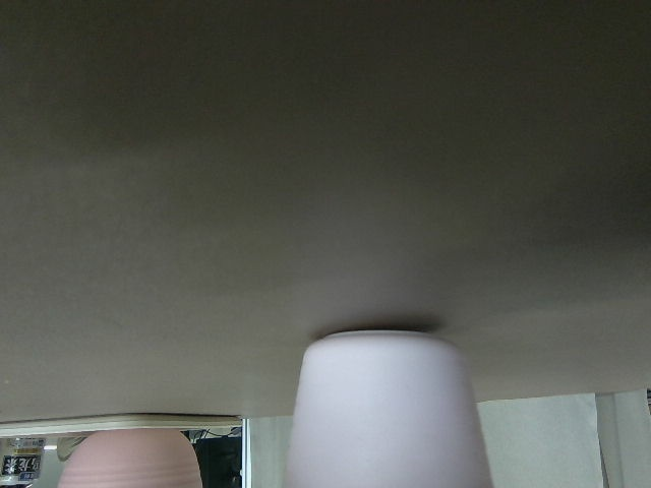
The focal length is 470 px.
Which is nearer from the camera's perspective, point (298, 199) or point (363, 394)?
point (298, 199)

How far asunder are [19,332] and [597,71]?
0.158 metres

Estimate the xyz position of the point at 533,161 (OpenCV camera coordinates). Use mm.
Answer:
(28, -12, 64)

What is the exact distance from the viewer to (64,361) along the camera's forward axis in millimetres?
192

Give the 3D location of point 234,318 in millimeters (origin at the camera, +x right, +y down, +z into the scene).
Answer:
(-27, 21, 138)

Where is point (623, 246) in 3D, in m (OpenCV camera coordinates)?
(0.063, 0.000, 0.099)

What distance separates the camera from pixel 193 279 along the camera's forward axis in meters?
0.102

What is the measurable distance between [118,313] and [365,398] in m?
0.070

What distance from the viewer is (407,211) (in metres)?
0.077

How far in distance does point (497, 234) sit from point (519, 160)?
0.027 m

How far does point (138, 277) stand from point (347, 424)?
6.5 centimetres

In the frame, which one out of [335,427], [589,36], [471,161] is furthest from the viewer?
[335,427]

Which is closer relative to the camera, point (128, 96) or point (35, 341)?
point (128, 96)

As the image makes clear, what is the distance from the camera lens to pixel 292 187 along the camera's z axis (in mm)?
67

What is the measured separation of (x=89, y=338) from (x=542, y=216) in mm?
139

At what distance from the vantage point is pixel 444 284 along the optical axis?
0.388ft

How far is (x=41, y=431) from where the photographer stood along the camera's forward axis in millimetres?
524

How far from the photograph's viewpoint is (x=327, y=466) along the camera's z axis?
119 millimetres

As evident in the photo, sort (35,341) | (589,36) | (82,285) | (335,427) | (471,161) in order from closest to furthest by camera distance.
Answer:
1. (589,36)
2. (471,161)
3. (82,285)
4. (335,427)
5. (35,341)

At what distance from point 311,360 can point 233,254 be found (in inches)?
2.61

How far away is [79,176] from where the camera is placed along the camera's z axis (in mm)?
61

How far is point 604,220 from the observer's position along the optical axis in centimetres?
8.6

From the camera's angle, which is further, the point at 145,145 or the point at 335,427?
the point at 335,427
